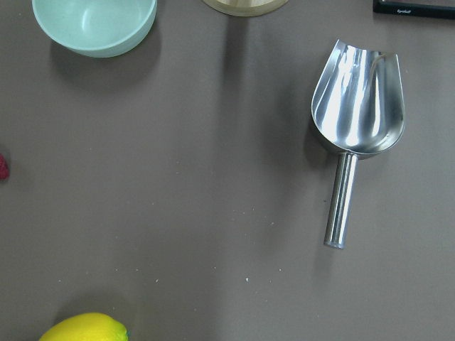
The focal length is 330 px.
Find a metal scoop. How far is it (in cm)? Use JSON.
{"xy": [357, 104], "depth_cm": 35.9}
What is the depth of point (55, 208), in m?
0.370
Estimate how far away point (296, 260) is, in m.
0.356
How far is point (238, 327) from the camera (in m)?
0.346
